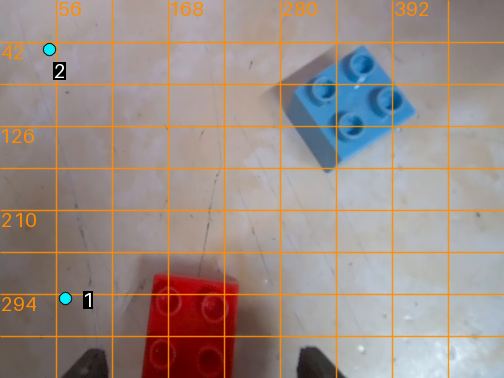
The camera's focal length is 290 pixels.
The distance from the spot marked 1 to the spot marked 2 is 11.9 cm.
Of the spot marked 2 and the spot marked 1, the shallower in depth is the spot marked 1.
